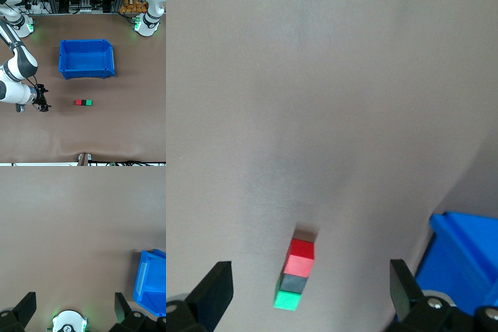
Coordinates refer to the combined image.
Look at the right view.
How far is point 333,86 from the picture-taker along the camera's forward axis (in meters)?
0.313

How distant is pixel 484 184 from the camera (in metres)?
0.387

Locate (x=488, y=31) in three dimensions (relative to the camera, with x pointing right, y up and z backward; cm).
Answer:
(17.7, 15.2, -30.3)

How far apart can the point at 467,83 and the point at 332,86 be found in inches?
6.46

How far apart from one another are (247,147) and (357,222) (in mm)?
190

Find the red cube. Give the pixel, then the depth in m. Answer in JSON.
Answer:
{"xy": [301, 256], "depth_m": 0.366}

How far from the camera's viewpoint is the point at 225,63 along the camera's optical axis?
29.3cm

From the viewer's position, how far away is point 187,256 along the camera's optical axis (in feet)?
1.290

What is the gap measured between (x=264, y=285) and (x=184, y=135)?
0.264m

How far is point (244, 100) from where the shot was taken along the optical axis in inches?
12.23

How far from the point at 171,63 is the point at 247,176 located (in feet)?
0.508

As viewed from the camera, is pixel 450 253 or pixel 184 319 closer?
pixel 184 319

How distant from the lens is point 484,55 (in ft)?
1.026

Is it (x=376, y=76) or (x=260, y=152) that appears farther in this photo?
(x=260, y=152)

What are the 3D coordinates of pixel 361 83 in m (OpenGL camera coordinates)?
(0.035, 0.096, -0.315)

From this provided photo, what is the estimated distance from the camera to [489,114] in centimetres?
34.3

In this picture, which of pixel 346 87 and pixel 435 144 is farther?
pixel 435 144

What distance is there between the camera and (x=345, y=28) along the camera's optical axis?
0.289 m
